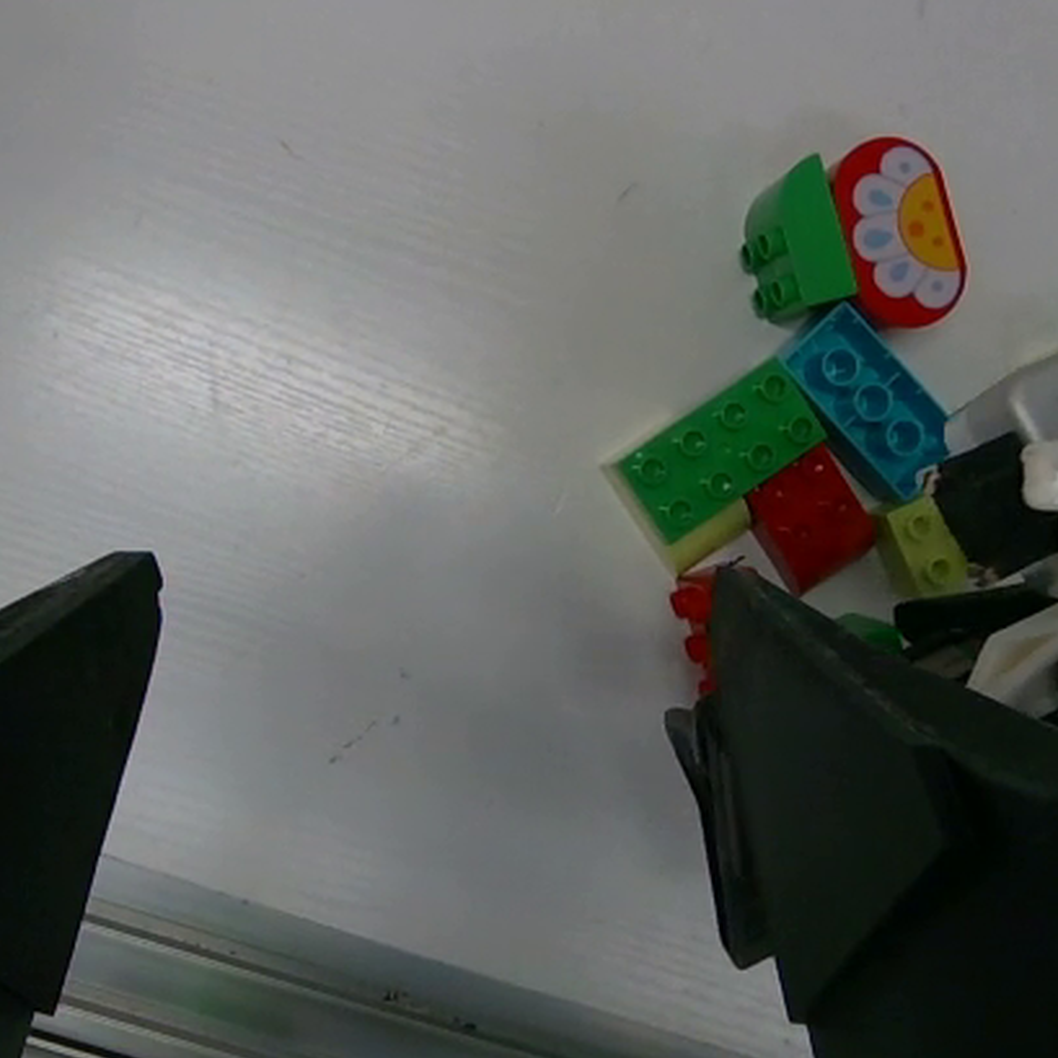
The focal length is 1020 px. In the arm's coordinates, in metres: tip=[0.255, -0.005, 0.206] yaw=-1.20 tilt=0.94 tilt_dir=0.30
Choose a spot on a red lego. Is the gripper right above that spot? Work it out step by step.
Red lego: pixel (816, 529)
Spot straight below the gripper: (396, 555)
Offset right in the image ≈ 0.139 m
Offset up in the image ≈ 0.009 m
Image right, in the arm's axes = (cos(yaw), sin(yaw)) = (cos(-1.20), sin(-1.20)) = (0.362, -0.932)
Image up, in the arm's axes = (-sin(yaw), cos(yaw)) = (0.932, 0.362)
Move = offset right × image right + offset up × image up = 0.139 × (0.362, -0.932) + 0.009 × (0.932, 0.362) = (0.059, -0.126) m
Target = tip + move = (0.255, -0.005) + (0.059, -0.126) = (0.314, -0.131) m
Length of the move = √(0.059² + (-0.126)²) = 0.139 m
Lined up (within 0.02 m)? 0.139 ≥ 0.02, so no
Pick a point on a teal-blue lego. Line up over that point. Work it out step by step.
Teal-blue lego: pixel (885, 422)
Spot straight below the gripper: (396, 555)
Offset right in the image ≈ 0.163 m
Offset up in the image ≈ 0.045 m
Image right, in the arm's axes = (cos(yaw), sin(yaw)) = (cos(-1.20), sin(-1.20)) = (0.362, -0.932)
Image up, in the arm's axes = (-sin(yaw), cos(yaw)) = (0.932, 0.362)
Move = offset right × image right + offset up × image up = 0.163 × (0.362, -0.932) + 0.045 × (0.932, 0.362) = (0.101, -0.136) m
Target = tip + move = (0.255, -0.005) + (0.101, -0.136) = (0.356, -0.141) m
Length of the move = √(0.101² + (-0.136)²) = 0.169 m
Lined up before moving (within 0.02 m)? 0.169 ≥ 0.02, so no
